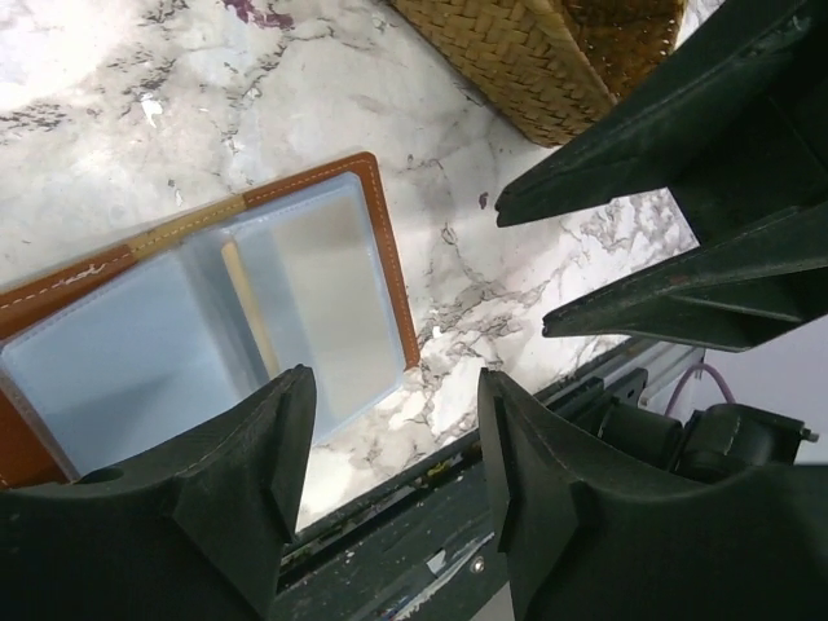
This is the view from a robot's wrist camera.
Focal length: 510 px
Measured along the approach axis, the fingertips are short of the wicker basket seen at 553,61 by 13.4 cm.
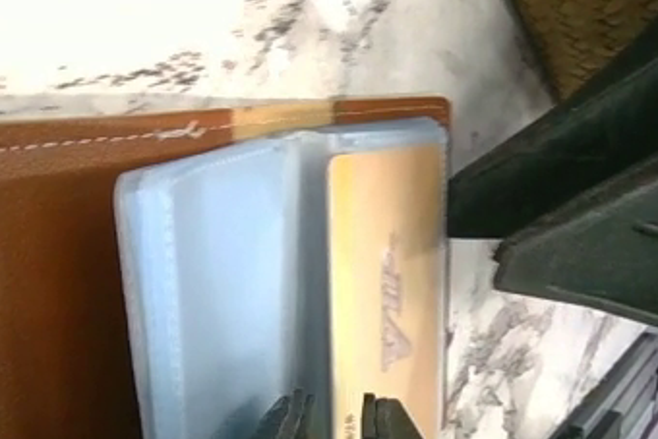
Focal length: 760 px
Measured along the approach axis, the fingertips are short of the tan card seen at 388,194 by 4.9 cm.
